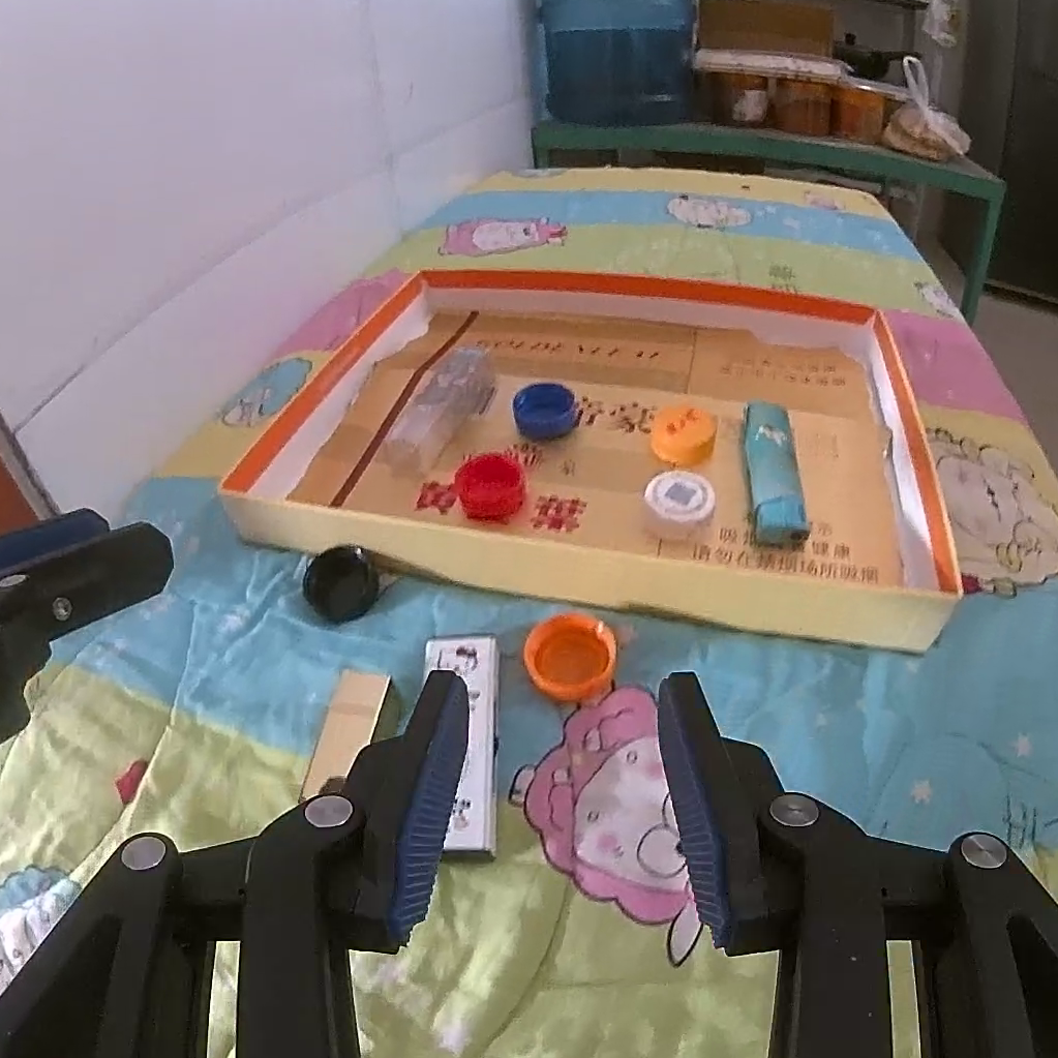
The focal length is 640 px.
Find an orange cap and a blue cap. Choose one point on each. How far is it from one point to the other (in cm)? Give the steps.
Orange cap: at (683, 432), depth: about 28.3 cm
Blue cap: at (545, 413), depth: about 30.7 cm
Difference in the image plane: about 6.4 cm
Depth difference = 30.7 - 28.3 = 2.4 cm
Straight-line distance = sqrt(difference in the image plane^2 + depth difference^2) = sqrt(6.4^2 + 2.4^2) = 6.8 cm
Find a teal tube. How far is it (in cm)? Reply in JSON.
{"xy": [772, 469], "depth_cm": 26.5}
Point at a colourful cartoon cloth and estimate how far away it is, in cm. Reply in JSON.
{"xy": [993, 695], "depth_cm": 19.5}
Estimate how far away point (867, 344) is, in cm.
34.7
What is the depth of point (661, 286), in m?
0.37
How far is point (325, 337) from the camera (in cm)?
40.9
